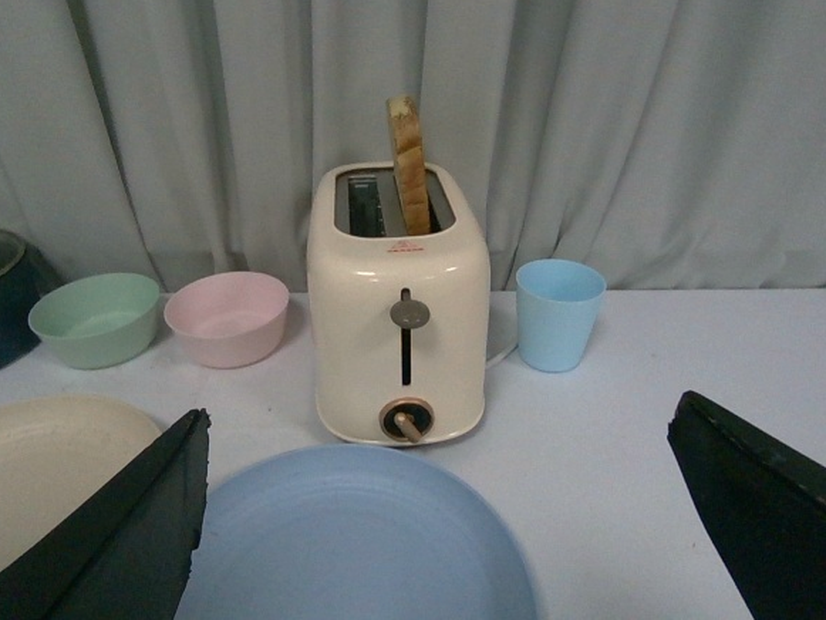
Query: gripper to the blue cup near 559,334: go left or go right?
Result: Right!
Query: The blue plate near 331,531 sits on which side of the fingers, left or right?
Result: For the blue plate near 331,531, it's left.
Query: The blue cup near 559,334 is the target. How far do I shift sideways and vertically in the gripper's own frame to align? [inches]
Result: In the end effector's frame, pointing the fingers straight at the blue cup near 559,334 calls for a shift of 6.0 in to the right and 8.4 in down.
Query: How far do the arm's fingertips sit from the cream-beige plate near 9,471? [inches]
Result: 17.4 in from the fingertips.
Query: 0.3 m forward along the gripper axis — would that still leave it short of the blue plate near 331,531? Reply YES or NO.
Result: NO
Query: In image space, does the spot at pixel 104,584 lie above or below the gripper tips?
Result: In the photo, the spot at pixel 104,584 is below the gripper tips.
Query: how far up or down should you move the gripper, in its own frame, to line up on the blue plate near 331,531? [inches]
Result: In the gripper's frame, the vertical correction needed to align with the blue plate near 331,531 is 10.0 in down.
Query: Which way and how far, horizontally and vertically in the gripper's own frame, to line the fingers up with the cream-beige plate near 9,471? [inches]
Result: It's 11.1 in to the left and 10.3 in down in the gripper's frame.
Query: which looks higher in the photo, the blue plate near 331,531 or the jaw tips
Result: The jaw tips are higher in the photo.
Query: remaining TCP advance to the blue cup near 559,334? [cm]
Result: Close to 32.7 cm.
